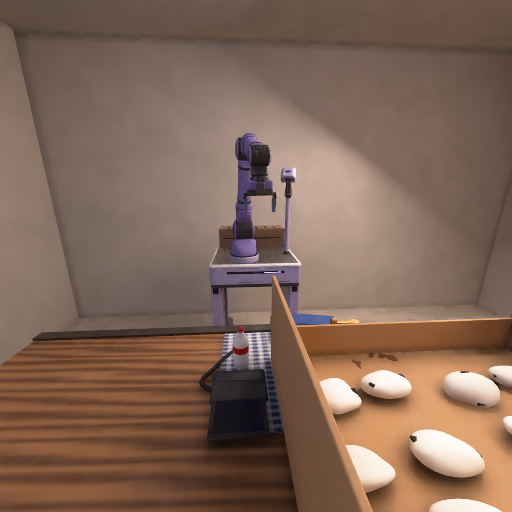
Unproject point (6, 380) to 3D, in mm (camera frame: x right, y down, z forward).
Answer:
(-860, 429, 798)

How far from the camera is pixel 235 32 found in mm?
1953

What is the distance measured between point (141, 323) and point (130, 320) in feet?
0.543

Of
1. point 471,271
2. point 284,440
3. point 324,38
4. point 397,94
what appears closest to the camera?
point 284,440

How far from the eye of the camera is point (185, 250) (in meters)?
2.524

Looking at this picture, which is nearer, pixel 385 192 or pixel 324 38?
pixel 324 38

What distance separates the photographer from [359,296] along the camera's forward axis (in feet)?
9.199

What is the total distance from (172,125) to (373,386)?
2.502 meters

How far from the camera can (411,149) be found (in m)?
2.396

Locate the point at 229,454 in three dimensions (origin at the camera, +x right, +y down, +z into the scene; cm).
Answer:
(-6.5, 48.8, 56.9)

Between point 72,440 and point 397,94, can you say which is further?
point 397,94

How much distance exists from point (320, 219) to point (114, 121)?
2232 mm

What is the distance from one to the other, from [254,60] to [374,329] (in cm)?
244.3

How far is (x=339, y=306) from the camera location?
2822 millimetres

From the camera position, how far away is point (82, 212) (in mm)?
2356

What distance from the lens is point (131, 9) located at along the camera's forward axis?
5.596 ft

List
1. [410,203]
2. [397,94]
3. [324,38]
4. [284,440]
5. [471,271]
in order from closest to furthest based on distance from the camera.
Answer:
[284,440] < [324,38] < [397,94] < [410,203] < [471,271]

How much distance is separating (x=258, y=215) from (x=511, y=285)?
112.18 inches

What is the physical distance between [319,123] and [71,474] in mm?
2721

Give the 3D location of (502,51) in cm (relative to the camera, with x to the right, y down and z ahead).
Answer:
(235.7, -195.5, 221.4)

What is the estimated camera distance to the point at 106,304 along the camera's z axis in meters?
2.630

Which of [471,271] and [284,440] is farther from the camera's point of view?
[471,271]

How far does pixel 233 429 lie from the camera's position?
59.9cm
